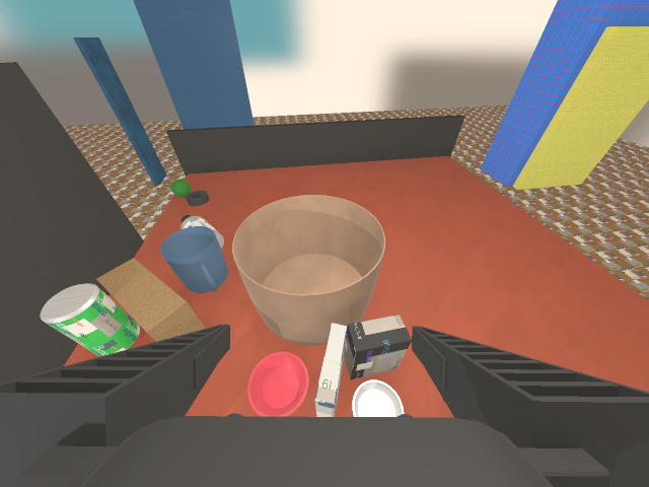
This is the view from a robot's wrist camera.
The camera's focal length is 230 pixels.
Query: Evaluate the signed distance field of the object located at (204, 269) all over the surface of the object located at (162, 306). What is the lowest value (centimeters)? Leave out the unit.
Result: 3.2
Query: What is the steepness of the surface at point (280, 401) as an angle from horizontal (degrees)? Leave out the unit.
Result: 1
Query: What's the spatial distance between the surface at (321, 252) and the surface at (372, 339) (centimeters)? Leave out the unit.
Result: 28.7
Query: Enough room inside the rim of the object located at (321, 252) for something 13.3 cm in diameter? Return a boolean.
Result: true
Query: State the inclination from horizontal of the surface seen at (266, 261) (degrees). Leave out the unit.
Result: 85
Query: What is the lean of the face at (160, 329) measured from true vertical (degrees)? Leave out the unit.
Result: 1
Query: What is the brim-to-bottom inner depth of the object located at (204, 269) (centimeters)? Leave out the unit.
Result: 10.0
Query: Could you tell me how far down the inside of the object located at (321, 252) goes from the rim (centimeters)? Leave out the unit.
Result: 15.6
